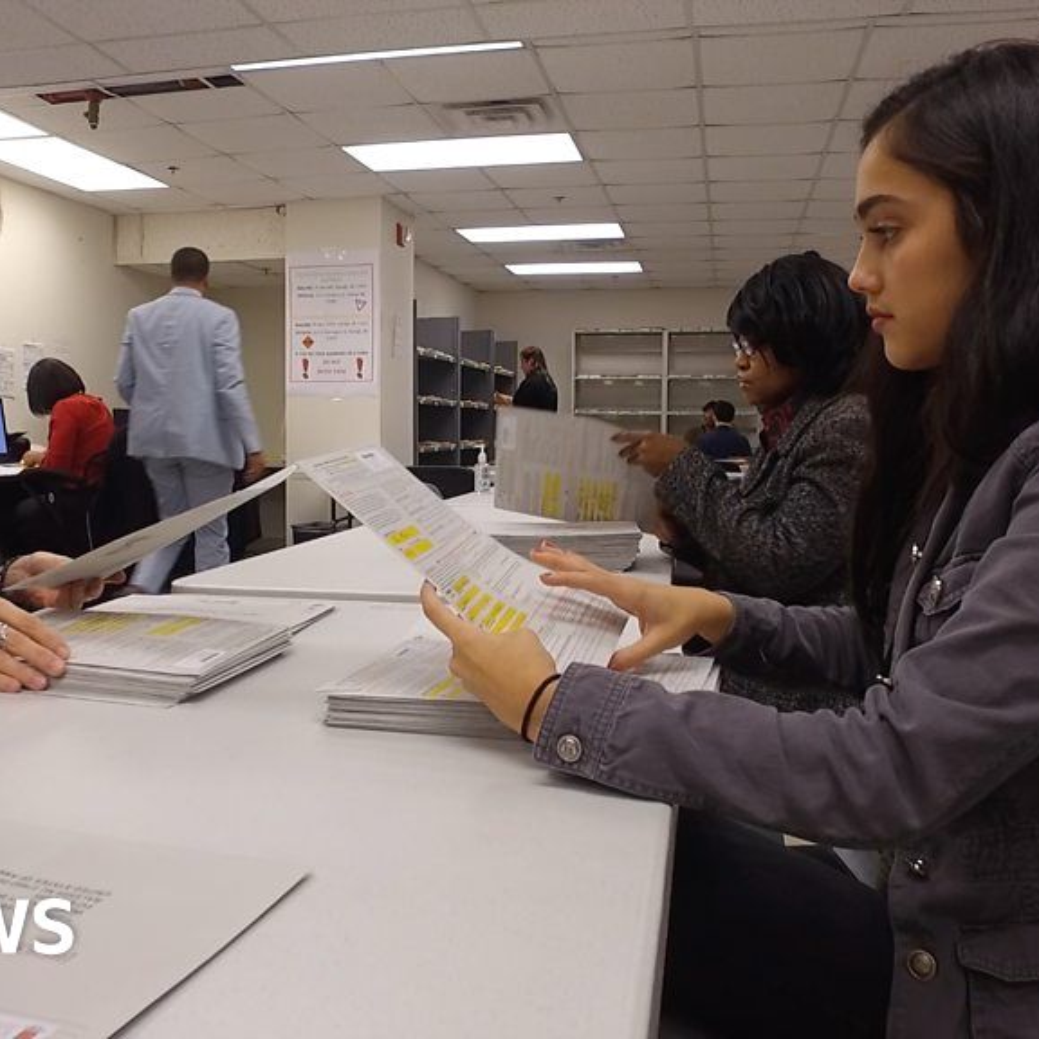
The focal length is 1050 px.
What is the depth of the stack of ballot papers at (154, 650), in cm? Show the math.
Endpoints: (43, 618), (293, 634)
Real size: about 25.2 cm
Apparent size = sqrt((293 - 43)^2 + (634 - 618)^2) = 251 px
Depth = focal length * real size / apparent size = 1050 * 25.2 / 251 = 105.4 cm
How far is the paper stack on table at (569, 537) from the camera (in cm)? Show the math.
Endpoints: (489, 534), (642, 539)
Real size: about 26.9 cm
Apparent size = sqrt((642 - 489)^2 + (539 - 534)^2) = 153 px
Depth = focal length * real size / apparent size = 1050 * 26.9 / 153 = 184.6 cm
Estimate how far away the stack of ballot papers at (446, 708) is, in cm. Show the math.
Endpoints: (368, 663), (715, 689)
Real size: about 29.6 cm
Apparent size = sqrt((715 - 368)^2 + (689 - 663)^2) = 348 px
Depth = focal length * real size / apparent size = 1050 * 29.6 / 348 = 89.3 cm
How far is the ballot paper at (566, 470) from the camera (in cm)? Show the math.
Endpoints: (494, 458), (654, 479)
Real size: about 28.1 cm
Apparent size = sqrt((654 - 494)^2 + (479 - 458)^2) = 161 px
Depth = focal length * real size / apparent size = 1050 * 28.1 / 161 = 183.3 cm
